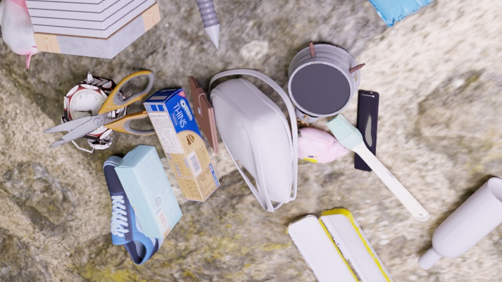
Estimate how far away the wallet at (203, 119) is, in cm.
96.8
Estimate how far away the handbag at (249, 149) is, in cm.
94.4
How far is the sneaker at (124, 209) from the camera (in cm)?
120.3
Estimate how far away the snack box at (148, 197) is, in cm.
115.2
